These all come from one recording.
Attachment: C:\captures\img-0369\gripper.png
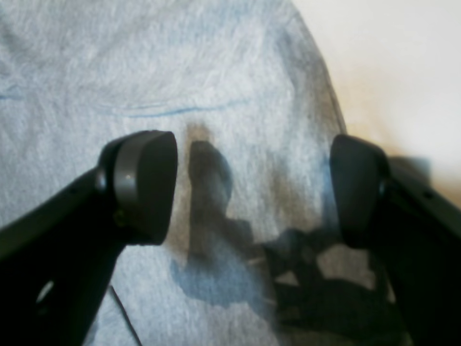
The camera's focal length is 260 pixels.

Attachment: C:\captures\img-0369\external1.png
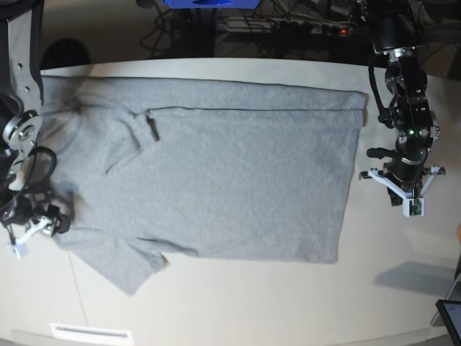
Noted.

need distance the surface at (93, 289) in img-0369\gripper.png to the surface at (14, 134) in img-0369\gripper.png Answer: 197 mm
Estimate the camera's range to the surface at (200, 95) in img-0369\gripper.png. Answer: 141 mm
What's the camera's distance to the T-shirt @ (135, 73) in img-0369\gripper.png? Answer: 157 mm
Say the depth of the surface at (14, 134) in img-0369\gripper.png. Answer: 212 mm
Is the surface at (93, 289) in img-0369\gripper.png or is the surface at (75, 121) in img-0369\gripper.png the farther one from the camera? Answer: the surface at (75, 121) in img-0369\gripper.png
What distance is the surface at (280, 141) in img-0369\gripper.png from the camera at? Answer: 125 mm
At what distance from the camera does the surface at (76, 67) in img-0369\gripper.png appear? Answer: 176 mm
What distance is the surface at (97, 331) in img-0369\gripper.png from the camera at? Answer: 195 mm
